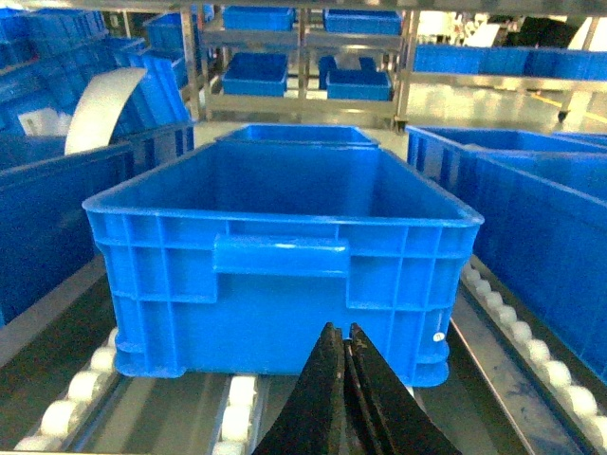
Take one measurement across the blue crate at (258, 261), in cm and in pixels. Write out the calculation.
Real span: about 28.2 cm
Endpoints: (104, 255), (460, 269)
Span in the image = sqrt((460 - 104)^2 + (269 - 255)^2) = 356 px
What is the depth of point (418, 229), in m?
0.287
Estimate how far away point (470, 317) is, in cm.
43.1
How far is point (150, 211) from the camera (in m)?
0.279
